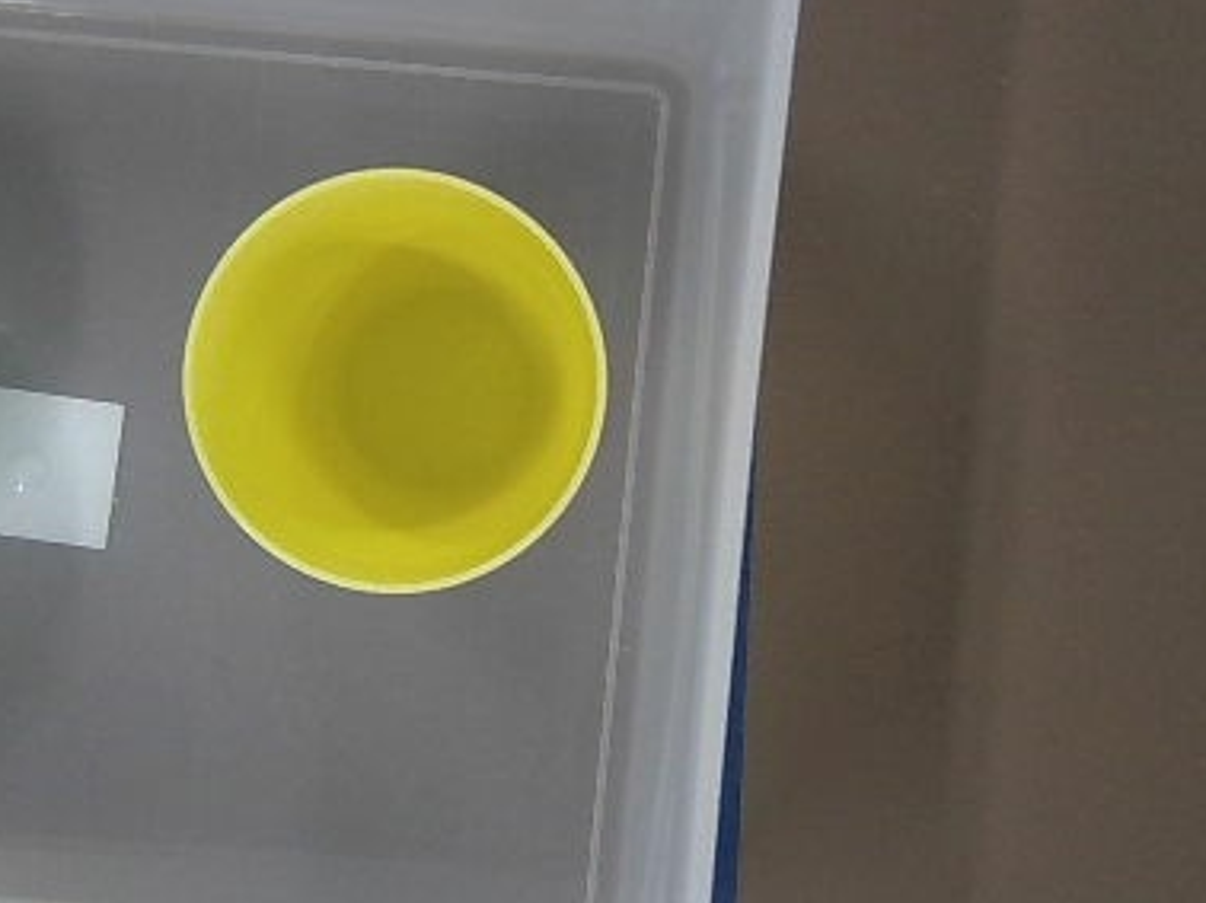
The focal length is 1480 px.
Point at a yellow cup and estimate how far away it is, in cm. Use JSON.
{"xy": [397, 349], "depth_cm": 34.7}
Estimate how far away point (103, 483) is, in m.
0.353
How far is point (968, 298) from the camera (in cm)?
34.7
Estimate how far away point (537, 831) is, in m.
0.351
